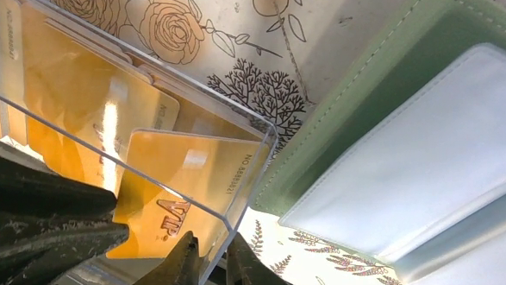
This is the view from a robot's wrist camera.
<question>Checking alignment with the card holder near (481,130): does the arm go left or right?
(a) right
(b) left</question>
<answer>(a)</answer>
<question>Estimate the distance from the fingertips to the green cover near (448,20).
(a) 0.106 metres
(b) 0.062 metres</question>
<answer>(a)</answer>
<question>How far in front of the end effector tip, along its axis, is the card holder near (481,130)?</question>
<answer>0.005 metres</answer>
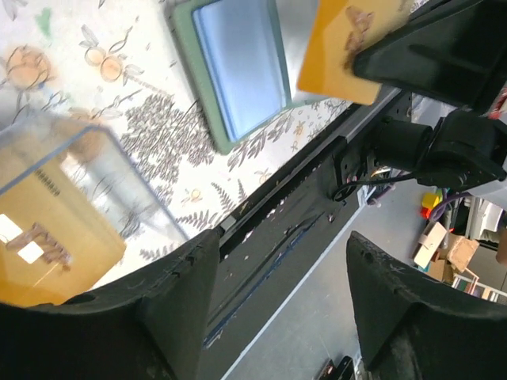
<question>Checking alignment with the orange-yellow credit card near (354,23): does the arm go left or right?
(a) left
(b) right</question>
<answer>(b)</answer>
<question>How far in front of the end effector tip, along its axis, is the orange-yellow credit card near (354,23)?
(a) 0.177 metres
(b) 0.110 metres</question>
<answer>(b)</answer>
